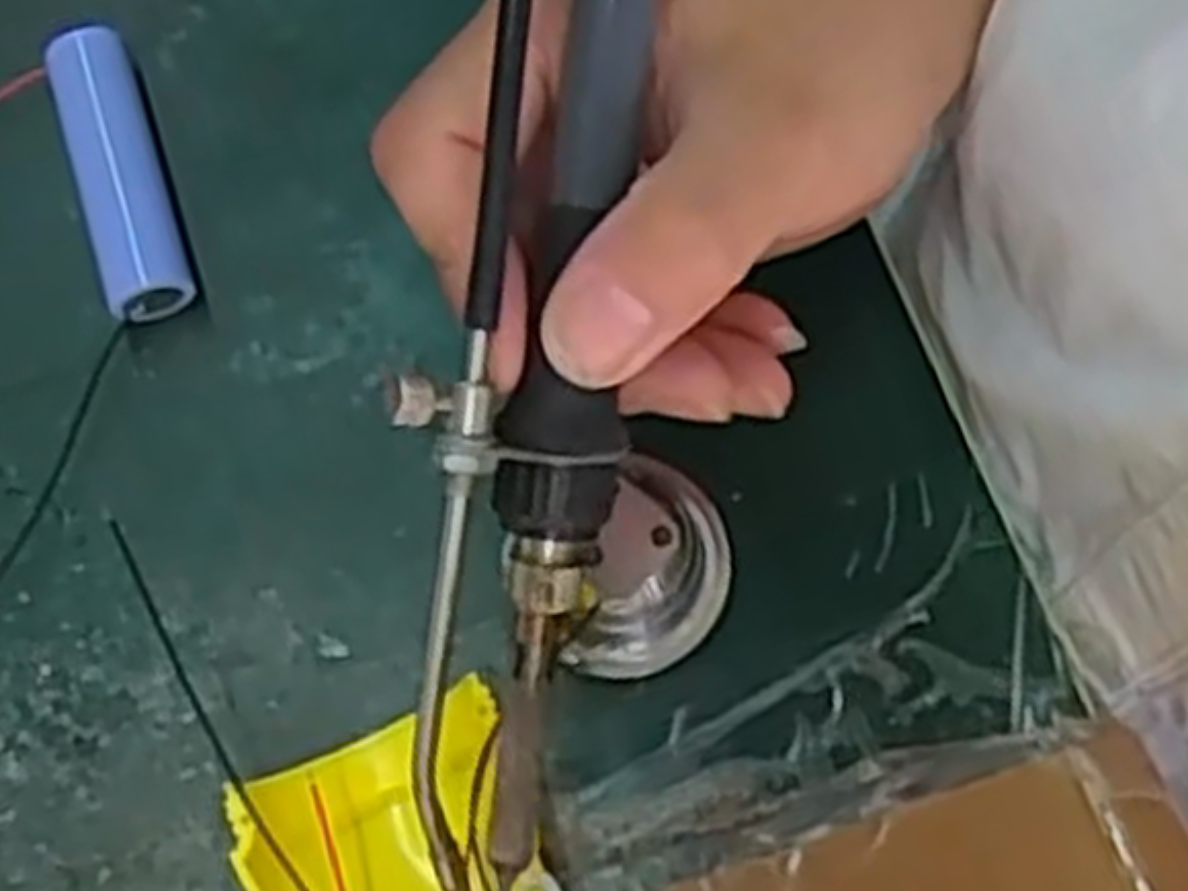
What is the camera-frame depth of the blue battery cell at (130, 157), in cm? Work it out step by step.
Opposite edges: (82, 27), (159, 322)
Real size across the line of sight ≈ 6.5 cm
Size in pixels = √((159 − 82)² + (322 − 27)²) = 305 px
Focal length ≈ 1620 px
Depth = focal length × real size / size in pixels = 1620 × 6.5 / 305 = 34.5 cm
